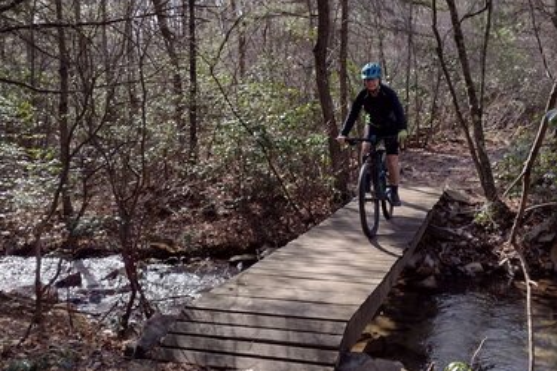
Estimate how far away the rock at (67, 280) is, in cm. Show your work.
Endpoints: (55, 284), (81, 280)
Real span ≈ 36.2 cm
Apparent span = √((81 - 55)² + (284 - 280)²) = 26 px
Focal length ≈ 630 px
Distance = focal length × real span / apparent span = 630 × 36.2 / 26 = 877.2 cm
